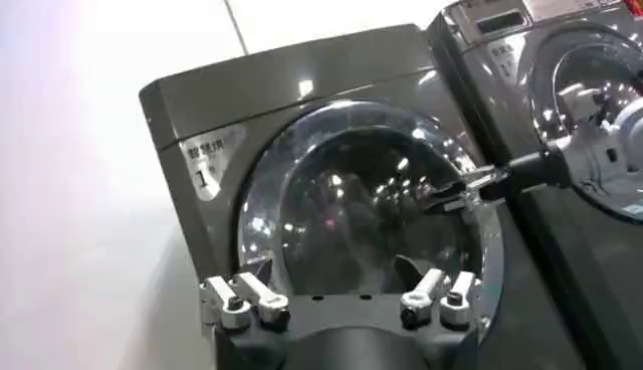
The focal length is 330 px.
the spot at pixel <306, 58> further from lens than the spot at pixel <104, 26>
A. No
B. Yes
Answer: A
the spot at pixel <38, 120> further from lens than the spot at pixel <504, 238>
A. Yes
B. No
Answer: A
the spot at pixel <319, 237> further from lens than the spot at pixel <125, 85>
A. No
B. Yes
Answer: A
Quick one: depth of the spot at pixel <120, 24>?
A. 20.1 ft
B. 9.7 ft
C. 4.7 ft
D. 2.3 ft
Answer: C
